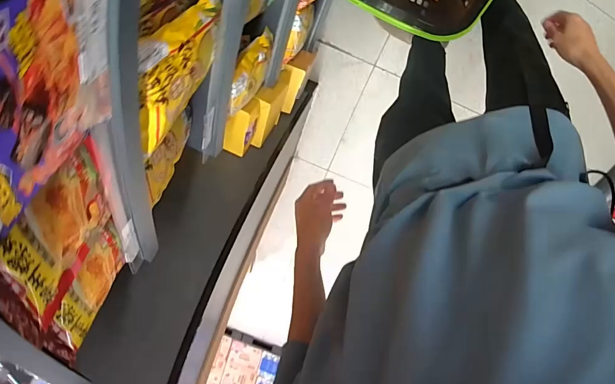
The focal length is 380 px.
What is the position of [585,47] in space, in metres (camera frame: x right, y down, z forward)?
(0.377, -0.198, 0.391)

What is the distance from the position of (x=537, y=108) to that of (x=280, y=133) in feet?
3.002

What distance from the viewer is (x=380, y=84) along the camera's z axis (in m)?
1.407

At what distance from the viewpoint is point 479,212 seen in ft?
1.070

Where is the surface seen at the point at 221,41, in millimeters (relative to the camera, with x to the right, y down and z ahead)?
(-164, -254, 622)

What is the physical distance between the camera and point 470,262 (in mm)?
272

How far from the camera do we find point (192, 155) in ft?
3.384

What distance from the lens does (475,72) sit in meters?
1.189

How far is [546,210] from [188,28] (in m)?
0.492

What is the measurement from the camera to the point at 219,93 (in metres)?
0.734

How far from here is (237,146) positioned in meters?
1.086

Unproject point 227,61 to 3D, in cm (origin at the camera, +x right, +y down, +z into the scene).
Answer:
(-16.0, -23.4, 67.2)

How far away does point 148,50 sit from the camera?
41.6 cm

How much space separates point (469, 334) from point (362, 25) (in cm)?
124.6

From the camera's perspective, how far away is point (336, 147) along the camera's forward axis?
5.611ft
